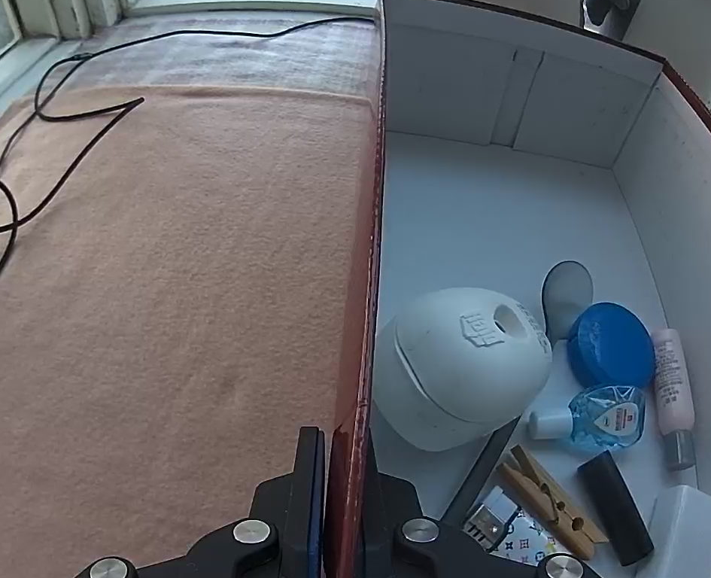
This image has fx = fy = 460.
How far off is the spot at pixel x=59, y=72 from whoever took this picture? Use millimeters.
Roughly 353 millimeters from the viewpoint.
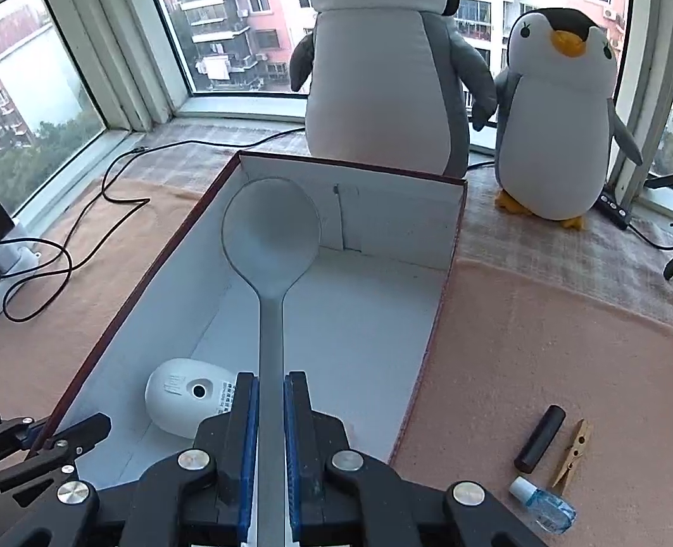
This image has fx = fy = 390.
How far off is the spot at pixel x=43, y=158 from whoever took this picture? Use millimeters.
Roughly 471 millimeters from the viewpoint.
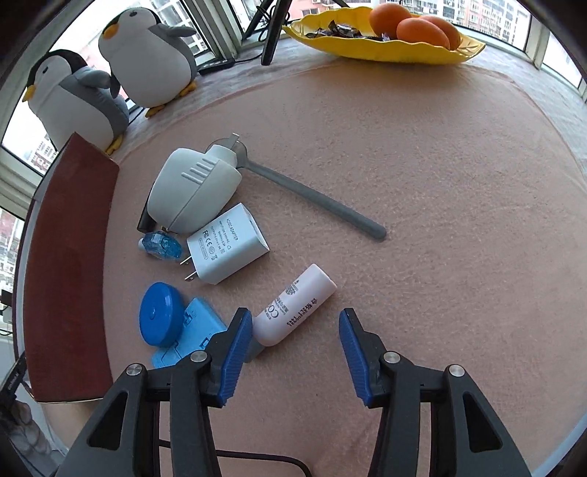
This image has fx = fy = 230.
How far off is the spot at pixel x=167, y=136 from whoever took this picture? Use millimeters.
Roughly 232 millimeters from the viewpoint.
